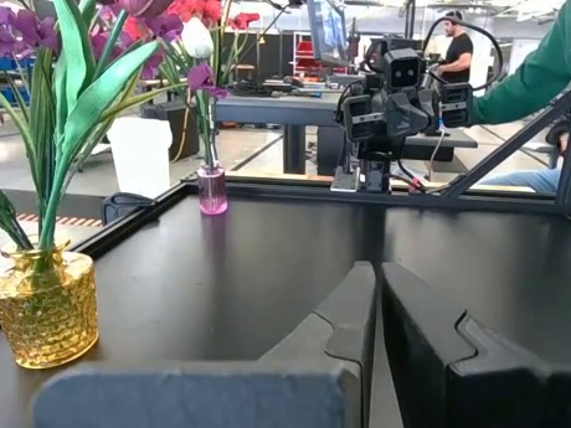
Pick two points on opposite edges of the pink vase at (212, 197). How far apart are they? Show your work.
Physical size ≈ 7.9 cm
Edge pixels: (211, 167), (214, 214)
Size in pixels = √((214 - 211)² + (214 - 167)²) = 47 px
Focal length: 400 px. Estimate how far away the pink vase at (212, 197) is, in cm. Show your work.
Distance from the camera = focal length · physical size / size in pixels = 400 · 7.9 / 47 = 67.2 cm
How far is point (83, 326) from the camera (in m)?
0.342
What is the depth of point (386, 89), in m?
0.573
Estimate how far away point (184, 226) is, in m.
0.627
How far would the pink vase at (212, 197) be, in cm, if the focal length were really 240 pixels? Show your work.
Distance from the camera = focal length · physical size / size in pixels = 240 · 7.9 / 47 = 40.3 cm
